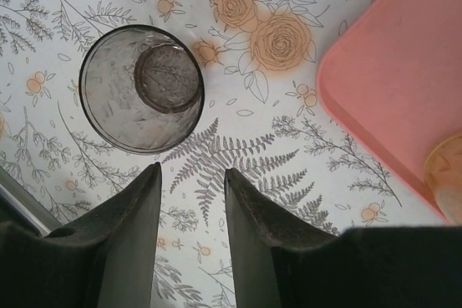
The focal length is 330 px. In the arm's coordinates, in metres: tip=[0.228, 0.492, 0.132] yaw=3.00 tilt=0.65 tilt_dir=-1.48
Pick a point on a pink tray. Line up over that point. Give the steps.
Pink tray: pixel (390, 77)
Going straight down, the gripper lands at: (220, 120)
Gap right in the picture ≈ 0.121 m
Gap up in the picture ≈ 0.036 m
Picture right, in the arm's axes = (cos(yaw), sin(yaw)) = (cos(3.00), sin(3.00)) = (-0.990, 0.141)
Picture up, in the arm's axes = (-sin(yaw), cos(yaw)) = (-0.141, -0.990)
Move = gap right × picture right + gap up × picture up = 0.121 × (-0.990, 0.141) + 0.036 × (-0.141, -0.990) = (-0.125, -0.019) m
Goal = tip + move = (0.228, 0.492) + (-0.125, -0.019) = (0.103, 0.473) m
Distance to move = √((-0.125)² + (-0.019)²) = 0.126 m
Lined up before the move (within 0.02 m)? 0.126 ≥ 0.02, so no
